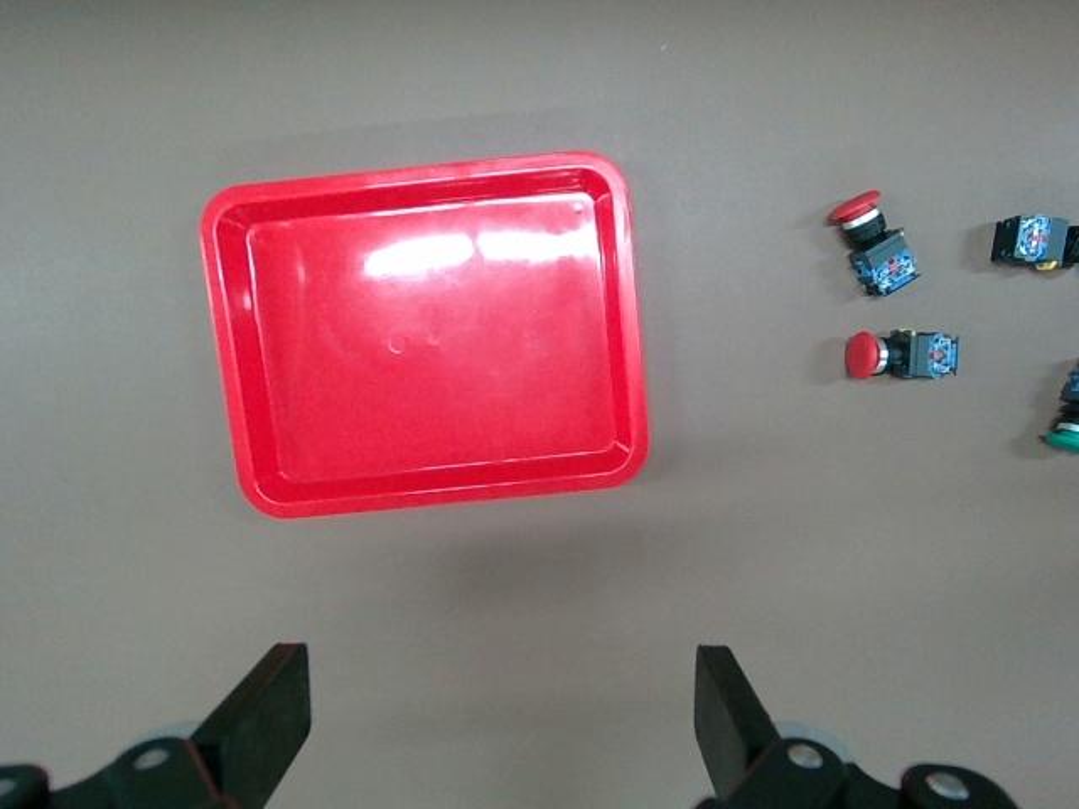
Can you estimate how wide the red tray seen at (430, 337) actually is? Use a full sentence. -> In reality, the red tray seen at (430, 337) is 0.33 meters wide.
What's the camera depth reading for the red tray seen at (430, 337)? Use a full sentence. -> From where the picture was taken, the red tray seen at (430, 337) is about 0.54 meters away.
